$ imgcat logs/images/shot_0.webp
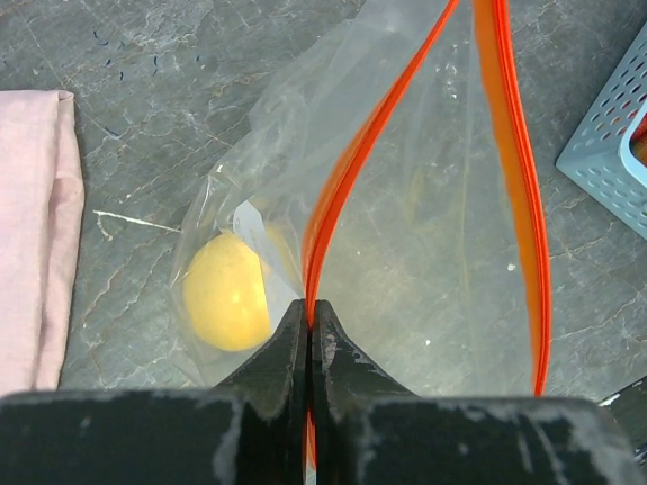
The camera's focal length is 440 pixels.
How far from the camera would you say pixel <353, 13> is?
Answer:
355 mm
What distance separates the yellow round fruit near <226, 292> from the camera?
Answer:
284 mm
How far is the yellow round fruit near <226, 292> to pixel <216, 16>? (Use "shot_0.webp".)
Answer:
214 mm
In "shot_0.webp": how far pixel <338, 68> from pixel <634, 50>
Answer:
254 mm
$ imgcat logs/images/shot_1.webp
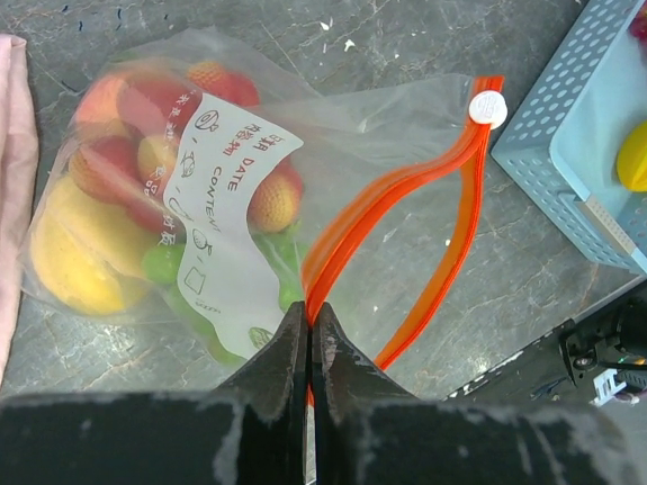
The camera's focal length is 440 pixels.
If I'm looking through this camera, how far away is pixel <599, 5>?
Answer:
430 mm
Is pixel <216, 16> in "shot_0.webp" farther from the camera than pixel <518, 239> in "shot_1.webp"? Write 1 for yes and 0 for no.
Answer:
0
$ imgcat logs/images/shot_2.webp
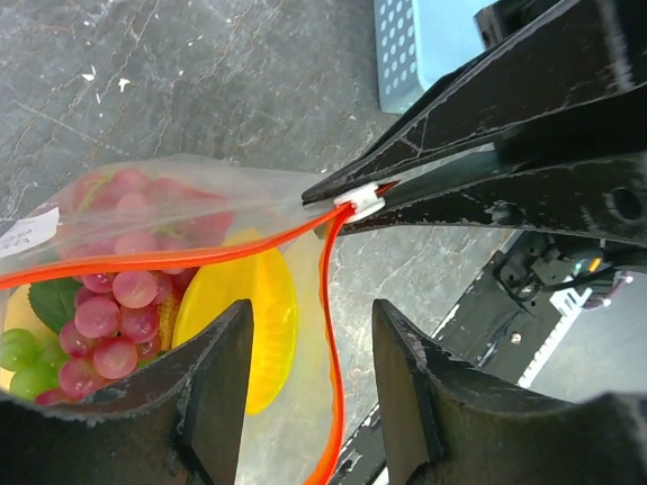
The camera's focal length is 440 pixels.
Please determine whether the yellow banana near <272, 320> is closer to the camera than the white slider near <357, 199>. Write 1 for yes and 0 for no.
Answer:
0
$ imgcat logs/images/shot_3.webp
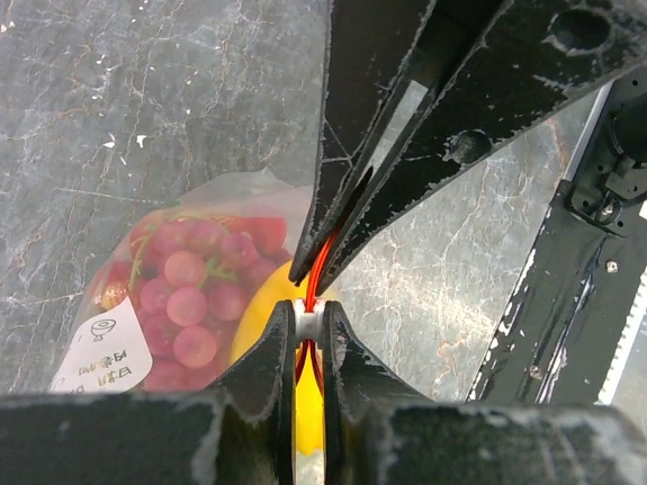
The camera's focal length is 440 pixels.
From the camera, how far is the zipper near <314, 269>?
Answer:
135 mm
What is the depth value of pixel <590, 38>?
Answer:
61 mm
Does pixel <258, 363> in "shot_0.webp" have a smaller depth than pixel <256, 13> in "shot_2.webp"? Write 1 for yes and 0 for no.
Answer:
1
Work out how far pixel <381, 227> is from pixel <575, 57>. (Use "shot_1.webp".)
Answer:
238 mm
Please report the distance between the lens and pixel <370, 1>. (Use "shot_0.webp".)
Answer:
357 mm
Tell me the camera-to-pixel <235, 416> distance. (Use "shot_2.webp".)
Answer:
112 mm
